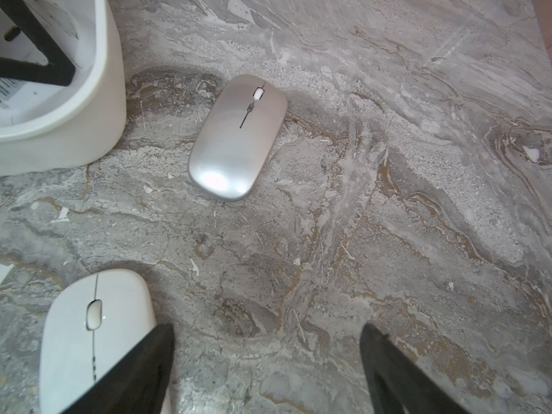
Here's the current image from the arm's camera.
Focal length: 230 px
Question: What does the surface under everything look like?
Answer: Grey-brown, marble-like with streaky veins

Question: Estimate the distance between the camera and the point at pixel [414, 179]. Give it in cm. Answer in a sentence.
Answer: Along the camera's viewing axis, the point at pixel [414, 179] is 23.8 cm out.

Question: Looking from the camera, how much further away is the spot at [496, 266] than the spot at [34, 376], in cm? Answer in a sentence.
Answer: Behind the spot at [34, 376], at a greater camera distance, sits the spot at [496, 266], by 9.3 cm.

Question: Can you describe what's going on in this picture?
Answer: Two computer mice, one silver and one white, lie on a grey-brown surface with a veined, marble-like pattern. A white container with something black in it sits in the upper left corner. Two dark gripper fingers reach in from the bottom edge, spread apart.

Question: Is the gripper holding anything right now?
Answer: No, there's nothing between its fingers

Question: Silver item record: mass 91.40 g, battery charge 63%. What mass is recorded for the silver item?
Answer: 91.40 g

